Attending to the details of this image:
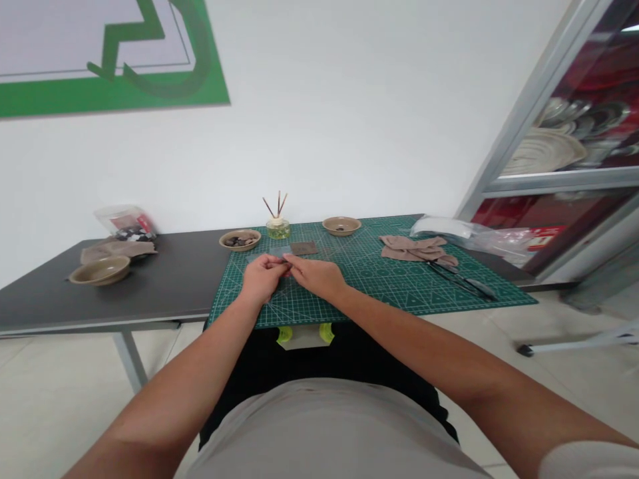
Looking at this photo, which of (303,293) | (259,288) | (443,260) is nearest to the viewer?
(259,288)

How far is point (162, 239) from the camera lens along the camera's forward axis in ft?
2.118

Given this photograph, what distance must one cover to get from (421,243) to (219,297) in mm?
506

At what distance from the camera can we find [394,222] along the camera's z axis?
71.1cm

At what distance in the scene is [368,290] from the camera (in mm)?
432

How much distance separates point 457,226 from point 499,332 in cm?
97.0

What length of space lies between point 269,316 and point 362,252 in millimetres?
309

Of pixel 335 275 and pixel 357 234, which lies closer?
pixel 335 275

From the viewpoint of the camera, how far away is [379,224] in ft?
2.331

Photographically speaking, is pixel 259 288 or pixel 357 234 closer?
pixel 259 288

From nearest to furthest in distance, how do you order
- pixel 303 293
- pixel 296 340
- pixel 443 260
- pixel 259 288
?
1. pixel 259 288
2. pixel 303 293
3. pixel 443 260
4. pixel 296 340

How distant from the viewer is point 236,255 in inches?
21.18

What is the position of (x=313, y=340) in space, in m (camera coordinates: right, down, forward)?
(-0.033, 0.648, 1.004)

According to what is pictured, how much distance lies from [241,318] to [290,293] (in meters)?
0.123

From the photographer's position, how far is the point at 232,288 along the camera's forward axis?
1.407ft

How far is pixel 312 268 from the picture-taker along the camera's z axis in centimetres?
37.6

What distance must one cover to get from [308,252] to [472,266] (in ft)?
1.225

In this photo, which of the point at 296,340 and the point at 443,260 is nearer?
the point at 443,260

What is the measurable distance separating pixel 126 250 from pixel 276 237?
0.410m

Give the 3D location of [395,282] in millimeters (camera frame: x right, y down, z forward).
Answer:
(157, 120, 453)

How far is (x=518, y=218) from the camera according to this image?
1607mm

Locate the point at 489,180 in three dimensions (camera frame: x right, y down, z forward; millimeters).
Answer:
(520, -242, 705)

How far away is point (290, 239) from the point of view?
61.5 cm
